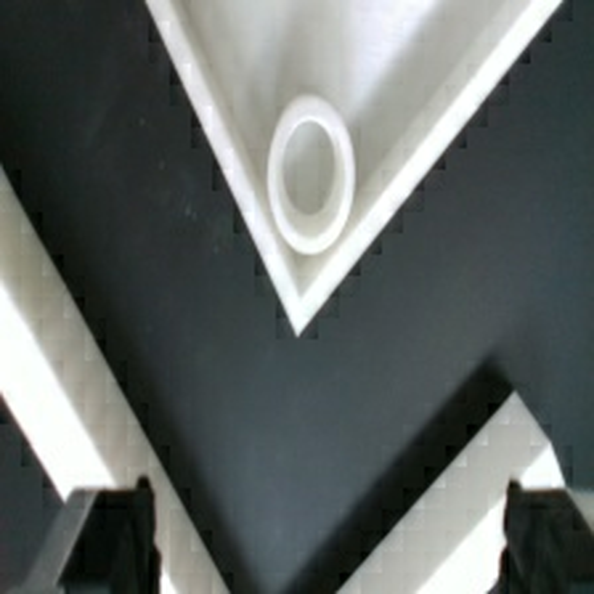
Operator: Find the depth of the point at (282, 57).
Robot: 17.4 centimetres
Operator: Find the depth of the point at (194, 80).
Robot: 14.6 centimetres
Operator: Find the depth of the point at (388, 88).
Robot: 17.7 centimetres
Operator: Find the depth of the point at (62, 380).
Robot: 16.7 centimetres
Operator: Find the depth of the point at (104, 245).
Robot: 18.4 centimetres
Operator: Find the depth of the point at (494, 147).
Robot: 18.4 centimetres
